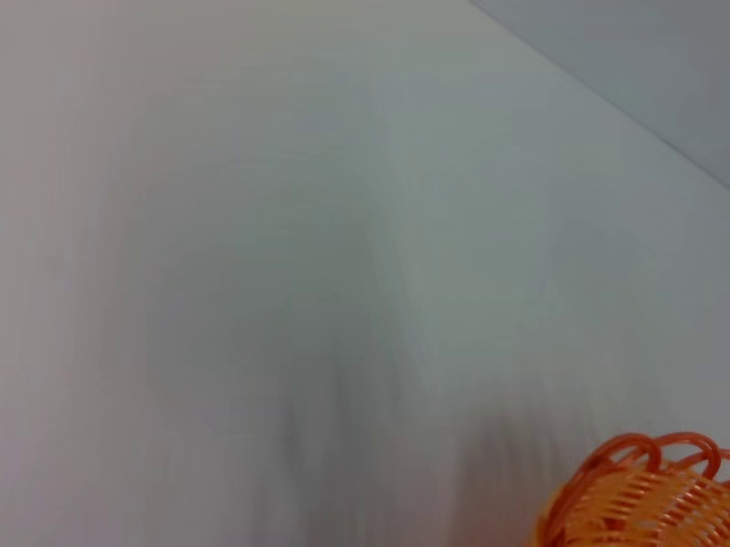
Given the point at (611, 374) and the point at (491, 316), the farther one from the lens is the point at (611, 374).
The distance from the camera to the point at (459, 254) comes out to 26.9 cm.
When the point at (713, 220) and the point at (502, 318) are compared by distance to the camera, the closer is the point at (502, 318).
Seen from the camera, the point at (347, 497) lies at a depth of 18.7 cm.
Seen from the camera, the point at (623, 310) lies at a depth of 34.7 cm.
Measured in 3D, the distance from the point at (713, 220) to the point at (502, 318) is 31.2 cm.
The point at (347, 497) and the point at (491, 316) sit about 10.6 cm from each other.
